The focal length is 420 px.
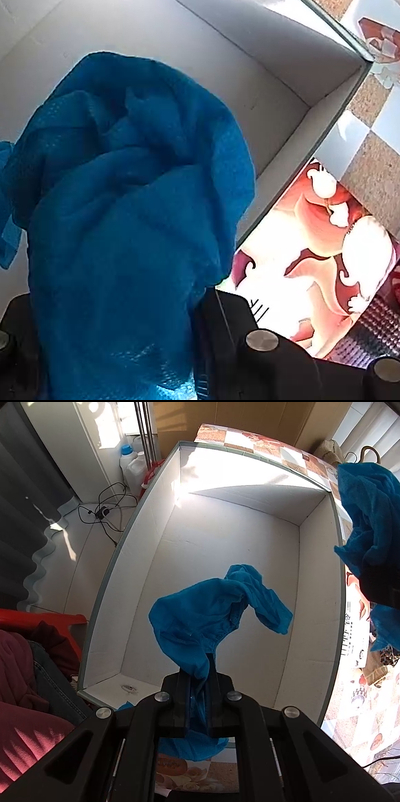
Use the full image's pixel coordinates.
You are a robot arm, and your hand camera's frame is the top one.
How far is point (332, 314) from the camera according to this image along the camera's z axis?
0.751ft

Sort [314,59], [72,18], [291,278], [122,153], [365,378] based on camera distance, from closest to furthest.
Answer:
[365,378] → [122,153] → [291,278] → [314,59] → [72,18]

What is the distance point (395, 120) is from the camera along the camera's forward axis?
31.4 centimetres

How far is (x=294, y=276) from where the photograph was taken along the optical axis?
227 mm

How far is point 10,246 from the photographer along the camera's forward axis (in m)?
0.16

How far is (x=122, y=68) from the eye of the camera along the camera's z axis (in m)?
0.11

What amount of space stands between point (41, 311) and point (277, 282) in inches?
6.23

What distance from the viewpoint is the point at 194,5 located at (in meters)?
0.29

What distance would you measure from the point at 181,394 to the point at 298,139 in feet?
0.64

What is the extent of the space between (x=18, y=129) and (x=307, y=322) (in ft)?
0.74

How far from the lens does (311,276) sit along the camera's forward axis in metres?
0.23

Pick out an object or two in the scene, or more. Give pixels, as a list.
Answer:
- bulkier blue mesh cloth (127, 189)

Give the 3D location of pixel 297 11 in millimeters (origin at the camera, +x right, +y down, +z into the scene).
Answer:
(59, -104, 219)

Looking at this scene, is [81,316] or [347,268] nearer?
[81,316]

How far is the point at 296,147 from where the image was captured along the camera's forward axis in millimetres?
240

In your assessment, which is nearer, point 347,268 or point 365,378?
point 365,378

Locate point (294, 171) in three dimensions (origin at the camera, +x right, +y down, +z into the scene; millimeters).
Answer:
(46, -13, 200)

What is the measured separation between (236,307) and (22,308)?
5.1 cm
